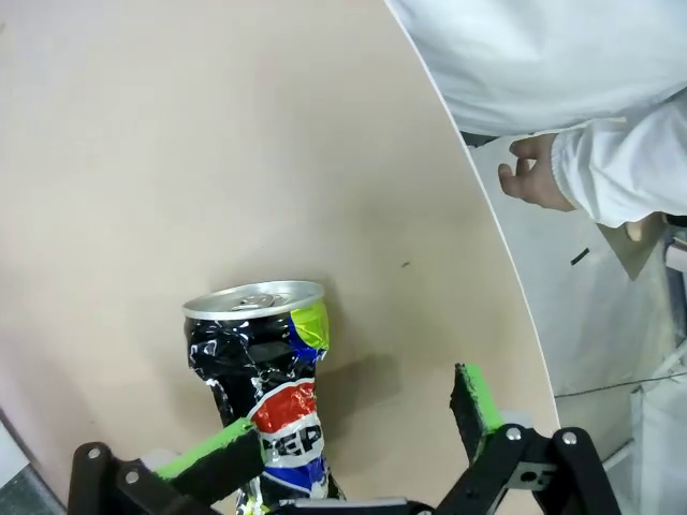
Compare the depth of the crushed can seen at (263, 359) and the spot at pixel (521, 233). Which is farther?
the spot at pixel (521, 233)

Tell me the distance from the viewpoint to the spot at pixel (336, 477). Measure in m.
0.180 m

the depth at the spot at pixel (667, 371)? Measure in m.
1.173 m

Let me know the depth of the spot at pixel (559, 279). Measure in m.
1.093 m

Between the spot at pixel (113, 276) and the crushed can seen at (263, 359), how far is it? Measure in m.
0.093 m

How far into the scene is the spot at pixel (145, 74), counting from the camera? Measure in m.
0.147 m

